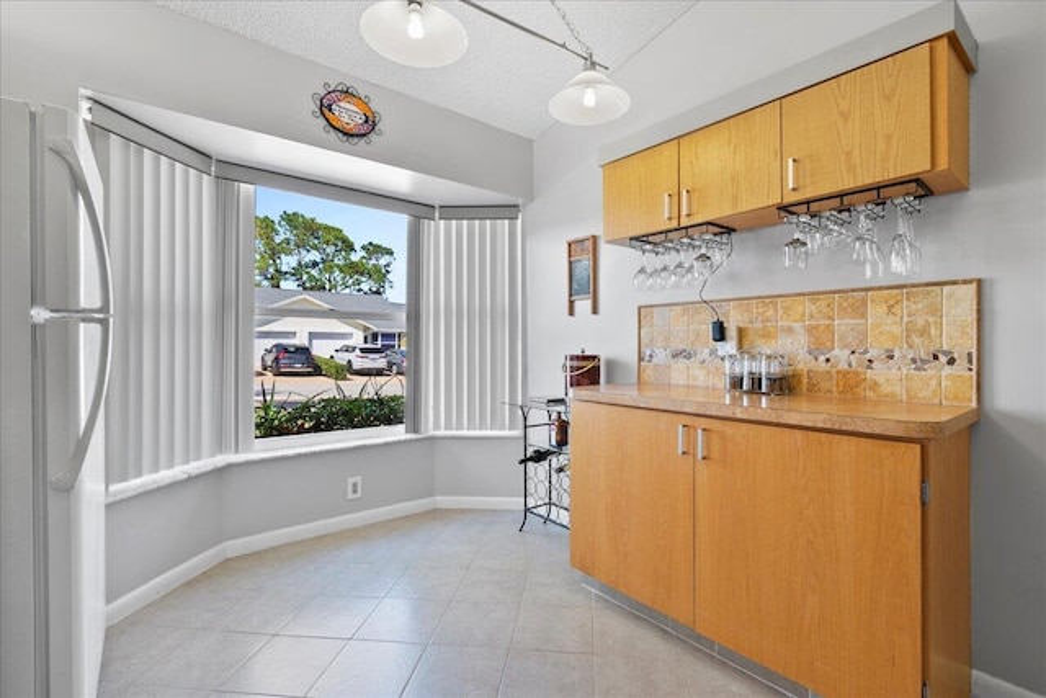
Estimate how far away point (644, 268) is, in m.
2.583
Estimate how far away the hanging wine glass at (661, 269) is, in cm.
256.8
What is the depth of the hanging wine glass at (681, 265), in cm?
249.4
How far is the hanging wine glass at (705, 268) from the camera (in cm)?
233.3
